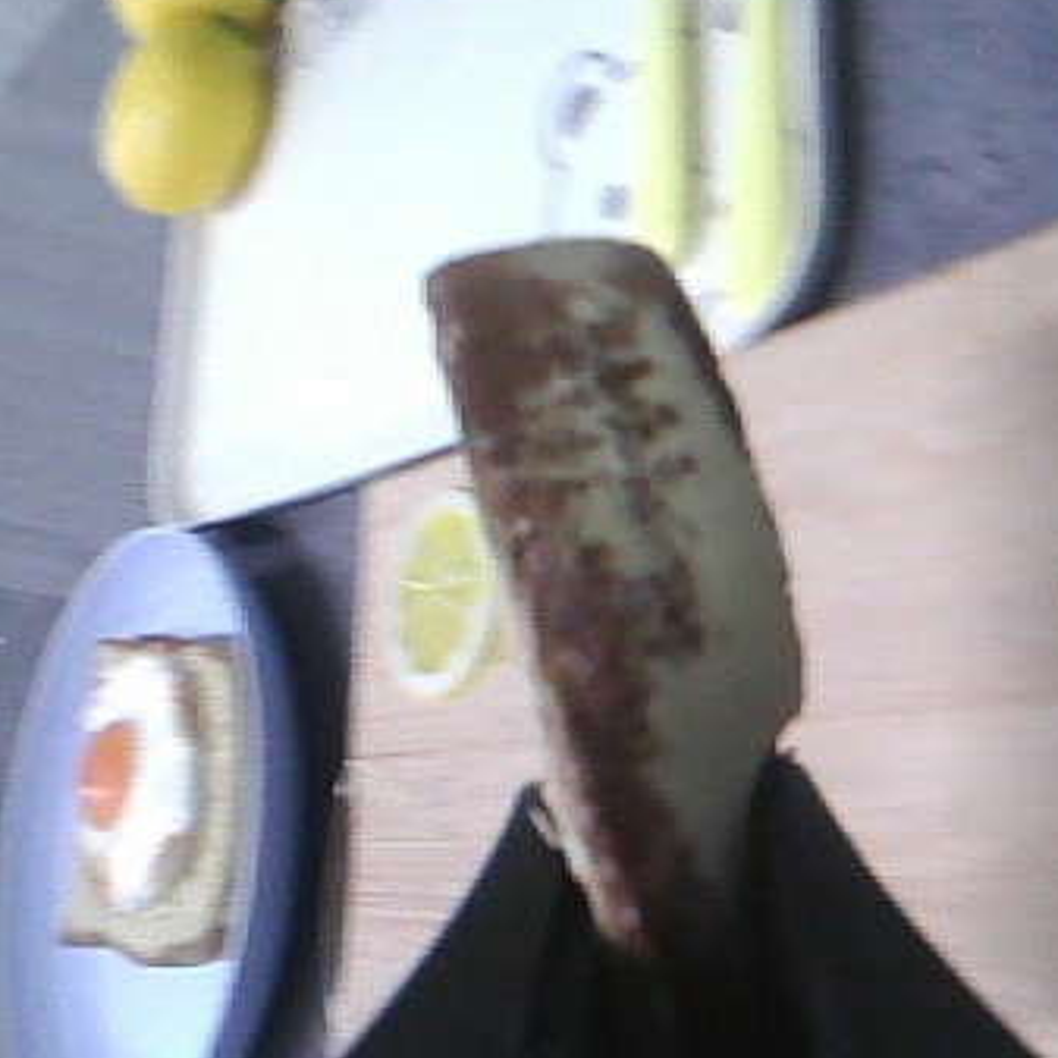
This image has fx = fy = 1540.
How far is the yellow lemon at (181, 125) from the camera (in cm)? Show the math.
Actual size ~ 8.1 cm
Edges: (152, 213), (217, 19)
Apparent size = sqrt((217 - 152)**2 + (213 - 19)**2) = 205 px
Distance = focal length * actual size / apparent size = 1540 * 8.1 / 205 = 60.8 cm
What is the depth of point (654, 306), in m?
0.106
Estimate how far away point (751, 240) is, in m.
0.365
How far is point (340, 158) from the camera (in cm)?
56.3
